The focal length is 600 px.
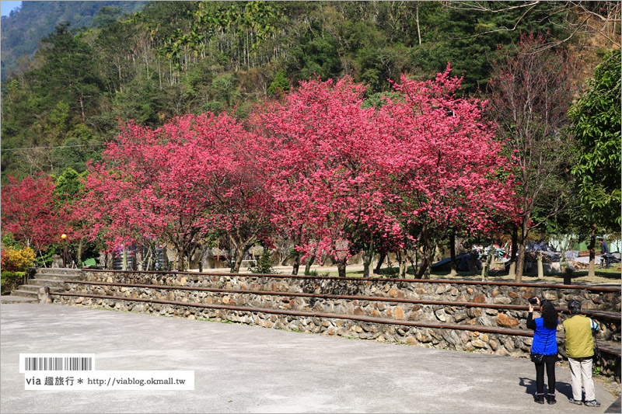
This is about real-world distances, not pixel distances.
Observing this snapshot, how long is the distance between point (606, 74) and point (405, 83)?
6.98 metres

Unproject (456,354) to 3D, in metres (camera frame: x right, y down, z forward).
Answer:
(3.35, 3.40, 13.73)

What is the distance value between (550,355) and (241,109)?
6226 centimetres

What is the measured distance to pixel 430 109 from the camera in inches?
877

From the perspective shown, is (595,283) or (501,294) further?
(595,283)

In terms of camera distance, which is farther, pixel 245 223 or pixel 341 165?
pixel 245 223

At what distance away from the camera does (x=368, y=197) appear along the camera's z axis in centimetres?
2069

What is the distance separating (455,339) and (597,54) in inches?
1496

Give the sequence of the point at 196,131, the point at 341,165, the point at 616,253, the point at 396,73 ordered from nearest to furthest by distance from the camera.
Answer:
the point at 341,165, the point at 196,131, the point at 616,253, the point at 396,73

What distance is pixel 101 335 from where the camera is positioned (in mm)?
17375

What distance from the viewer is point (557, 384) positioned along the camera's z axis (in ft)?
34.2

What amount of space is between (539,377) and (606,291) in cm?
410

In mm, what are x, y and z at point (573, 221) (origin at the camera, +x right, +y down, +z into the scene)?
(14049, 791, 31953)

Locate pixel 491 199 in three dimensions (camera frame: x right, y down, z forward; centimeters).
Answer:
(691, -30, 2281)

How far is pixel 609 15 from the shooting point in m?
10.6

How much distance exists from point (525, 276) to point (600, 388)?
2363 cm

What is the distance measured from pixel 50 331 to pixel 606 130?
19903mm

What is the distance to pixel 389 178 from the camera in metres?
21.7

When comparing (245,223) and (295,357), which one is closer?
(295,357)

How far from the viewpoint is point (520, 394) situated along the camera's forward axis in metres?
9.68

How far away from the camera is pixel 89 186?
3569cm

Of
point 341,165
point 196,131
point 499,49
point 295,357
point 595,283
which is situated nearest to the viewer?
point 295,357

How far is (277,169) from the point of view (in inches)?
966
